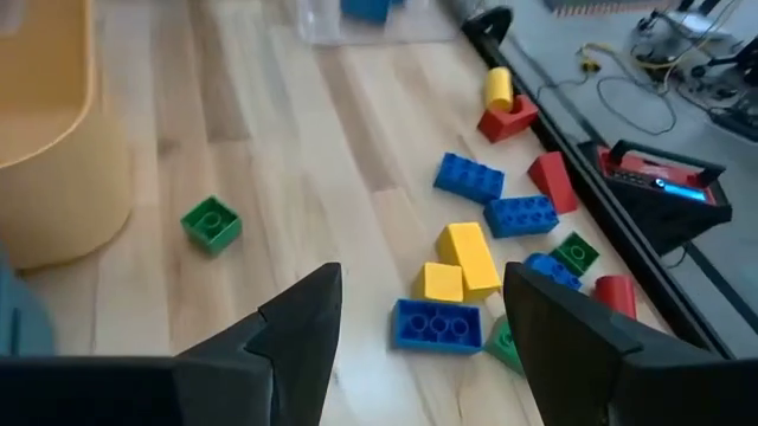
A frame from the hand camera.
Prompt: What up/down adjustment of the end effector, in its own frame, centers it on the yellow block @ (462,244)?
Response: 7.7 centimeters down

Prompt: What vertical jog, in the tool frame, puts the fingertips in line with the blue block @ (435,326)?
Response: 12.3 centimeters down

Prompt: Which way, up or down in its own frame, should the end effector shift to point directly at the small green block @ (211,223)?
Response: down

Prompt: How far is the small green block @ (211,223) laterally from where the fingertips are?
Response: 14.6 centimeters to the left

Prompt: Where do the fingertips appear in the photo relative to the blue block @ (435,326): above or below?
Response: above

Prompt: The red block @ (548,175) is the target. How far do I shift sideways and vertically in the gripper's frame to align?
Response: 15.9 centimeters to the right and 4.6 centimeters down

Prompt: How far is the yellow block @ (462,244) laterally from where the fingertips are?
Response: 5.3 centimeters to the right

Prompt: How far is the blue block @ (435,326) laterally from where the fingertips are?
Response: 2.7 centimeters to the right

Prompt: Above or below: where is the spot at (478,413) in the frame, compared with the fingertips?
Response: below

